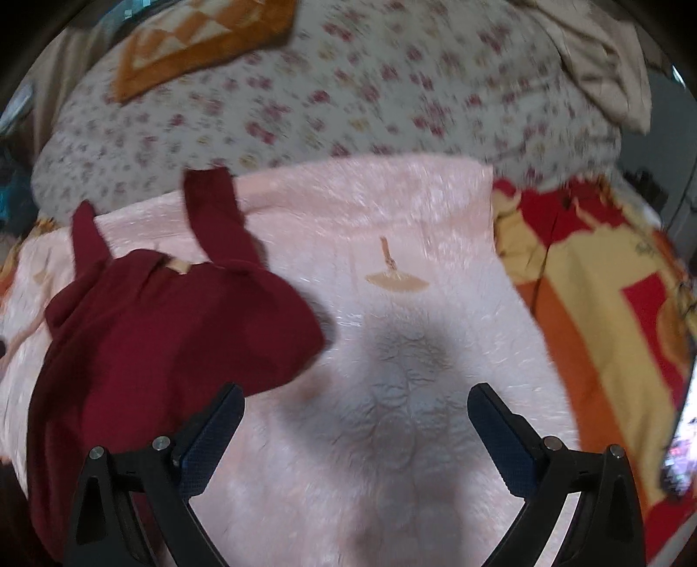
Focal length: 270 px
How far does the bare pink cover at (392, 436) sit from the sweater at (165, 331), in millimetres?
248 mm
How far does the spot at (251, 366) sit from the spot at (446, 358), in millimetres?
191 mm
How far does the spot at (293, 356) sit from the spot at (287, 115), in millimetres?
408 mm
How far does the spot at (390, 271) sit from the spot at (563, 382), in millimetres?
257 mm
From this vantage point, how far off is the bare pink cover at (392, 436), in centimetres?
21.1 cm
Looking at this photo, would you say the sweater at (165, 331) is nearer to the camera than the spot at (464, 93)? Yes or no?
Yes
